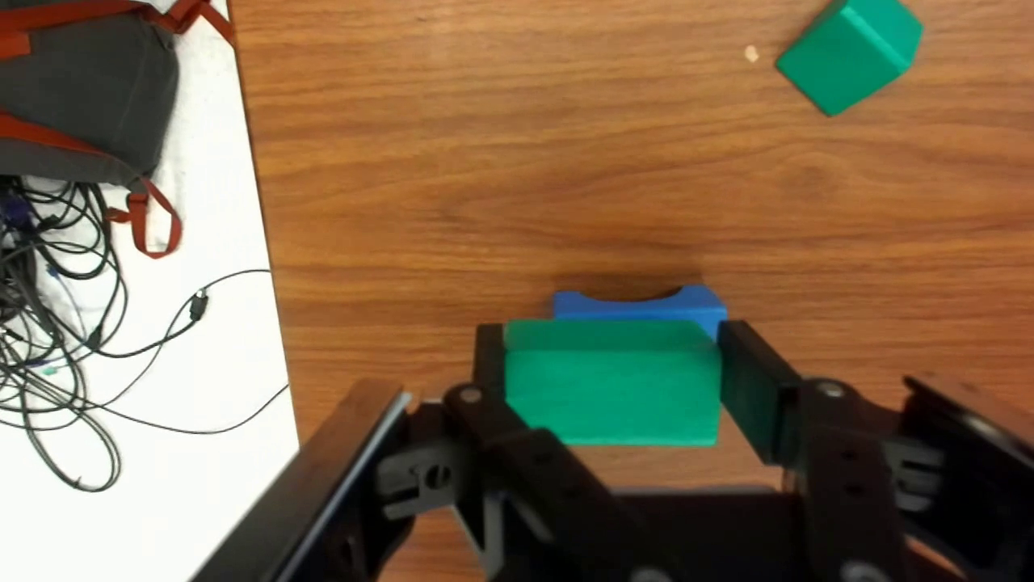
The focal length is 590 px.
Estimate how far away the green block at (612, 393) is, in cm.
17.6
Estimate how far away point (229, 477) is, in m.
1.126
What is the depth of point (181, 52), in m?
0.925
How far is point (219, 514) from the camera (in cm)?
115.4
